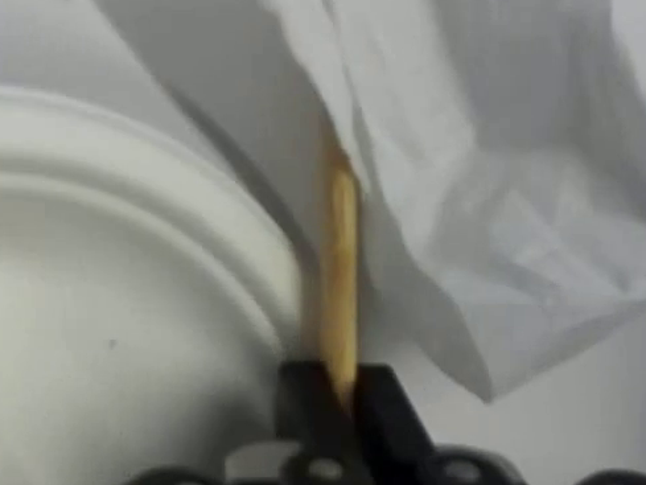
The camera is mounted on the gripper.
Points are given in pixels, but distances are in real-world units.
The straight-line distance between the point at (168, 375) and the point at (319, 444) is 5.2 centimeters.
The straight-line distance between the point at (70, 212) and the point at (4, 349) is 2.8 centimeters.
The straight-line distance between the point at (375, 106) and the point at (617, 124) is 3.8 centimeters.
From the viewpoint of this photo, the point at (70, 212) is 16.9 centimeters away.
